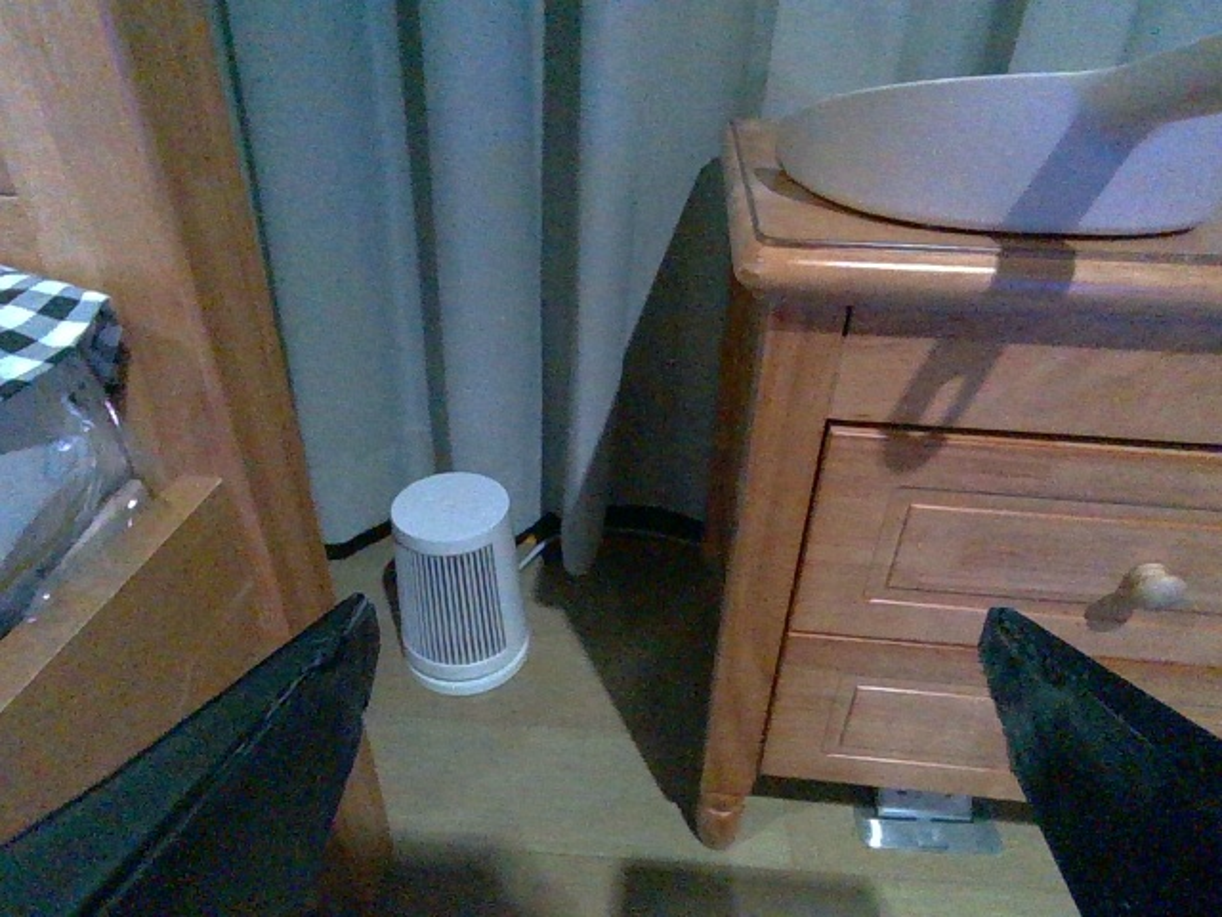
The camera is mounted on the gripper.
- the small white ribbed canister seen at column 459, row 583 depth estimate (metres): 0.732
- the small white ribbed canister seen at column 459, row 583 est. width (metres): 0.122
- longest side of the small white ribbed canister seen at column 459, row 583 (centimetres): 22.6
